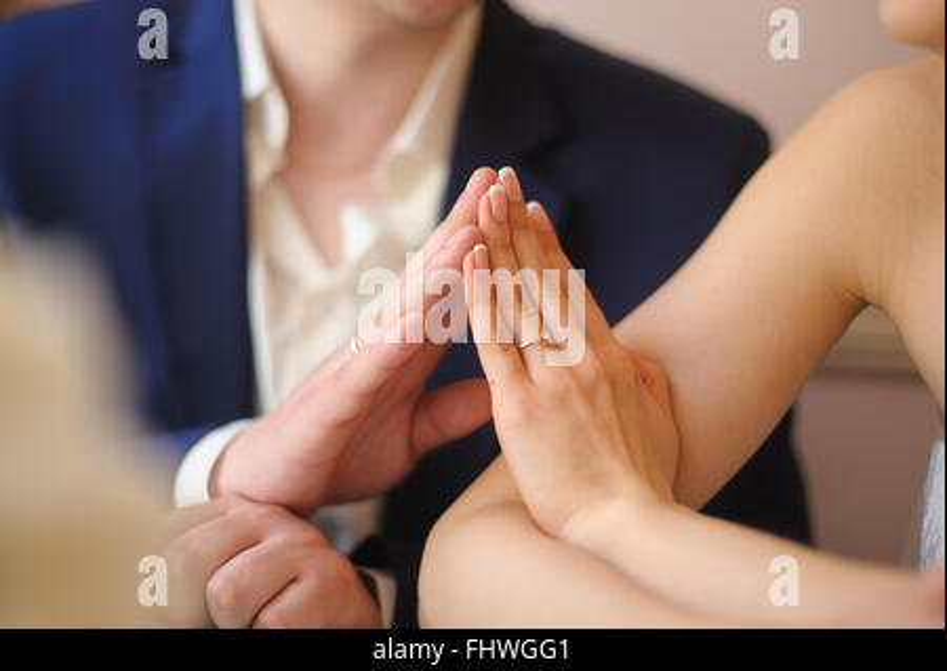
Prompt: I'd like to know the distance between the spot at x=314, y=419 and the white shirt cuff seen at x=203, y=465.
a. 1.6 in b. 3.5 in c. 7.7 in
Response: b.

Prompt: Please report the distance between the lens and the white shirt cuff seen at x=203, y=465.
a. 36.1 in b. 68.7 in
Response: a.

Prompt: Measured from the camera, is the spot at x=668, y=400 farther than the spot at x=165, y=89?
a. Yes b. No
Response: b.

Prompt: Tell me how far into the scene the spot at x=386, y=253 sits, measured from the camera.
a. 10.9 in b. 24.8 in c. 37.4 in d. 16.5 in
Response: c.

Prompt: How far into the scene is the spot at x=314, y=419, counting from the camera?
a. 19.3 in b. 34.0 in
Response: b.

